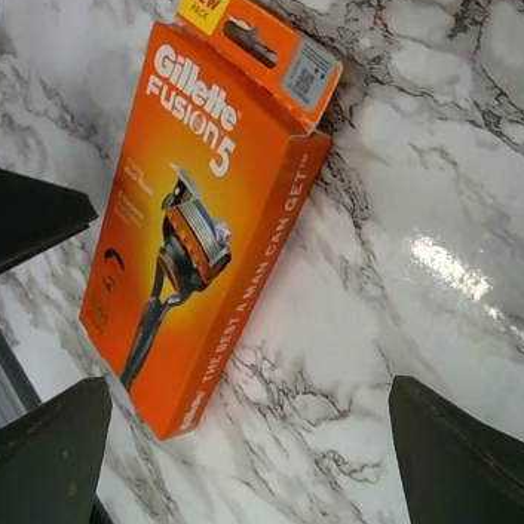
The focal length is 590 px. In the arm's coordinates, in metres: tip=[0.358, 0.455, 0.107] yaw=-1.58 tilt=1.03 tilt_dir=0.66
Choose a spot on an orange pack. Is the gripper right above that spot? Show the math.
Orange pack: pixel (223, 155)
Spot straight below the gripper: (427, 346)
Gap right in the picture ≈ -0.080 m
Gap up in the picture ≈ 0.073 m
Picture right, in the arm's axes = (cos(yaw), sin(yaw)) = (cos(-1.58), sin(-1.58)) = (-0.009, -1.000)
Picture up, in the arm's axes = (-sin(yaw), cos(yaw)) = (1.000, -0.009)
Move = gap right × picture right + gap up × picture up = -0.080 × (-0.009, -1.000) + 0.073 × (1.000, -0.009) = (0.074, 0.079) m
Goal = tip + move = (0.358, 0.455) + (0.074, 0.079) = (0.432, 0.534) m
Distance to move = √(0.074² + 0.079²) = 0.108 m
Lined up (within 0.02 m)? 0.108 ≥ 0.02, so no
